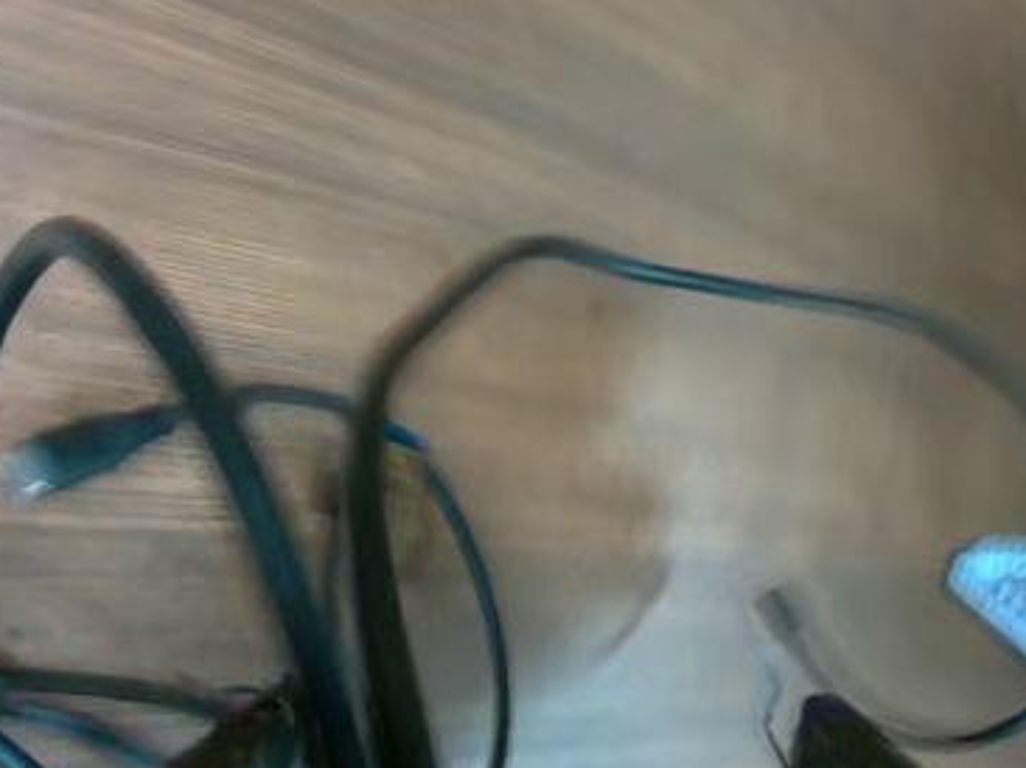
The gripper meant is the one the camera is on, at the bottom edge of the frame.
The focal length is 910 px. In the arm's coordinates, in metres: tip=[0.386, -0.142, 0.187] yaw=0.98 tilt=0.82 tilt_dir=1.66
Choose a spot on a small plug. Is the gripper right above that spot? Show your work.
Small plug: at (79, 449)
Where the gripper would land: (95, 542)
Error right in the image ≈ -0.004 m
Error up in the image ≈ 0.026 m
Image right, in the arm's axes = (cos(yaw), sin(yaw)) = (cos(0.98), sin(0.98)) = (0.557, 0.830)
Image up, in the arm's axes = (-sin(yaw), cos(yaw)) = (-0.830, 0.557)
Move = error right * image right + error up * image up = -0.004 * (0.557, 0.830) + 0.026 * (-0.830, 0.557) = (-0.024, 0.011) m
Goal = tip + move = (0.386, -0.142) + (-0.024, 0.011) = (0.362, -0.131) m
Length of the move = sqrt((-0.024)^2 + 0.011^2) = 0.026 m
Lined up (within 0.02 m)? 0.026 >= 0.02, so no
